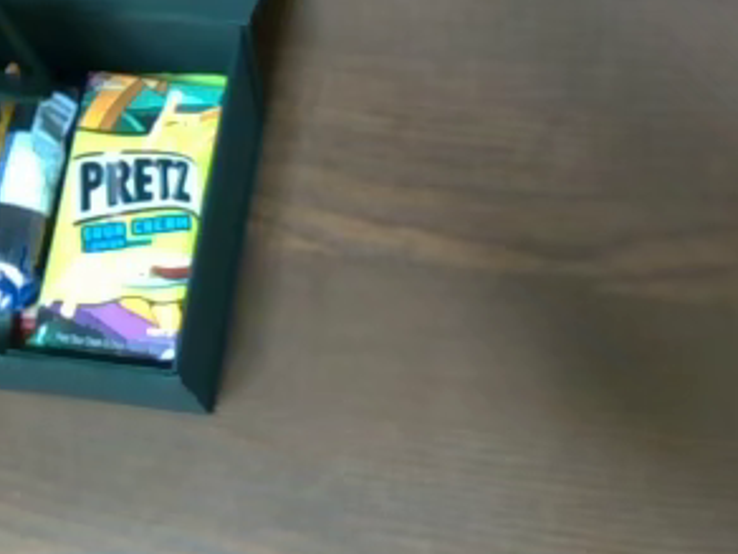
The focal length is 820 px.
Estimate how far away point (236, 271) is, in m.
0.448
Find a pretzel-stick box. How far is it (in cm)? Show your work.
Location: (109, 309)
Opposite edges: (60, 200), (197, 225)
Size in pixels = sqrt((197 - 60)^2 + (225 - 200)^2) = 139 px
Real size ≈ 6.8 cm
Depth = focal length * real size / size in pixels = 820 * 6.8 / 139 = 40.1 cm
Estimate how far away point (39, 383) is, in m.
0.413
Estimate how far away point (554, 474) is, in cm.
42.3
